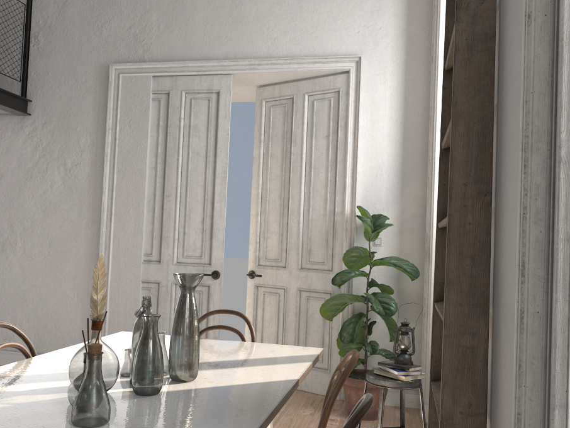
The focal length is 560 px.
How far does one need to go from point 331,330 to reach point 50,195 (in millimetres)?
2998

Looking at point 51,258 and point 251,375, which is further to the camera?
point 51,258

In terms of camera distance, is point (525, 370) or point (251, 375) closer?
point (525, 370)

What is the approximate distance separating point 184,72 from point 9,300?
2799 millimetres

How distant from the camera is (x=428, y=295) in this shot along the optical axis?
4274mm

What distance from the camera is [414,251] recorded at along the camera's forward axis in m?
4.66

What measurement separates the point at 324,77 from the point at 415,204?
1.40 m

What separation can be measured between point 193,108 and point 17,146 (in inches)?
73.2

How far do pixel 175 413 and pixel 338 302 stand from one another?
2993 millimetres

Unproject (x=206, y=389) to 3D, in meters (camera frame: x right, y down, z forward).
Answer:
(-0.27, 0.60, 1.90)

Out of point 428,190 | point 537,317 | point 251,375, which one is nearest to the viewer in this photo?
point 537,317

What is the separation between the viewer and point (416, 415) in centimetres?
436

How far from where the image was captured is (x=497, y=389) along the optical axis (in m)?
1.22

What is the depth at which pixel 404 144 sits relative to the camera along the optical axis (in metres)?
4.73

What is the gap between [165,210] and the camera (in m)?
5.16

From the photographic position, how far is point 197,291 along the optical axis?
5.06m

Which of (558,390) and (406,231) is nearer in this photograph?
(558,390)

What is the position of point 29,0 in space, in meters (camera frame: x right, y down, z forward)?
(-2.50, -2.08, 5.45)

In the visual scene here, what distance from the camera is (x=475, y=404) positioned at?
51.1 inches

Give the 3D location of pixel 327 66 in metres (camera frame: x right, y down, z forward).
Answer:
(0.37, -1.29, 4.90)

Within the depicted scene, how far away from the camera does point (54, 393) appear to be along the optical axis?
1760 mm

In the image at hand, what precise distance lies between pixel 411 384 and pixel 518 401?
2.59m

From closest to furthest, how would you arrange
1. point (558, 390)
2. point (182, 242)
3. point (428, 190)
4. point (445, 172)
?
point (558, 390) → point (445, 172) → point (428, 190) → point (182, 242)
